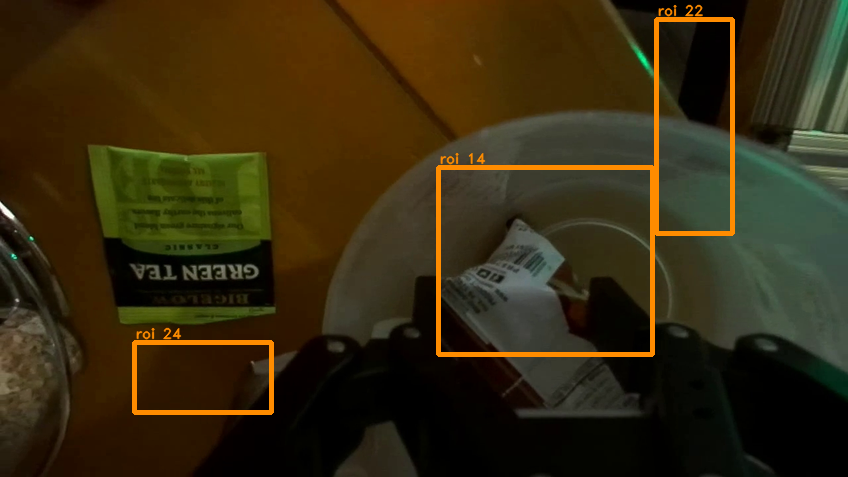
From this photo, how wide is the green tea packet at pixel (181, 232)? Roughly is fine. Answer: Probably around 7 centimeters.
